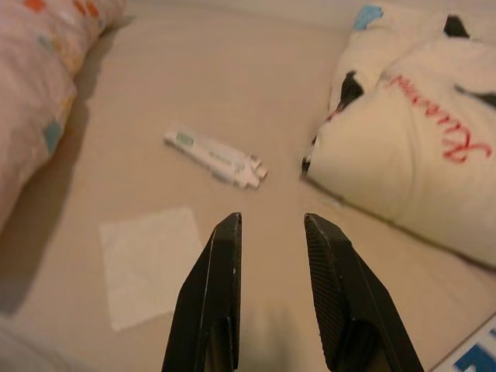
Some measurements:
1. What would the tube measure tip to tip? Use mm.
close to 145 mm
2. Find the distance between the tissue and the camera. Use mm.
It's roughly 316 mm from the lens.
3. Distance of the tube relative to the tissue? Use mm.
156 mm or so.
